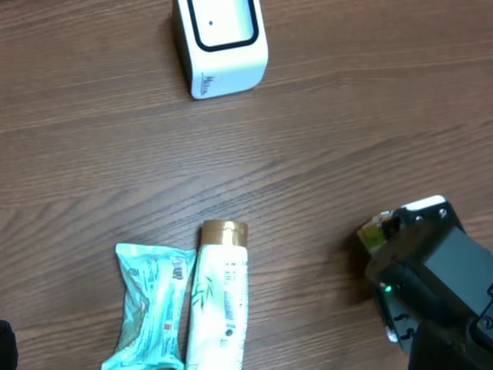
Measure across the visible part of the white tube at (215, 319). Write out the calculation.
Physical span ≈ 5.5 cm
Opposite edges: (191, 317), (246, 323)
Span in pixels = √((246 - 191)² + (323 - 317)²) = 55 px
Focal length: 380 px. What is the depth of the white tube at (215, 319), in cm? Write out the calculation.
Depth = focal length × physical span / span in pixels = 380 × 5.5 / 55 = 38.0 cm
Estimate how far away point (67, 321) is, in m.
0.386
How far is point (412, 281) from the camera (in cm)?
24.6
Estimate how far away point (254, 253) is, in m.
0.429
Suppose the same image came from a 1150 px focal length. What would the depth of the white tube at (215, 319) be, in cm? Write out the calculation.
Depth = focal length × physical span / span in pixels = 1150 × 5.5 / 55 = 115.0 cm
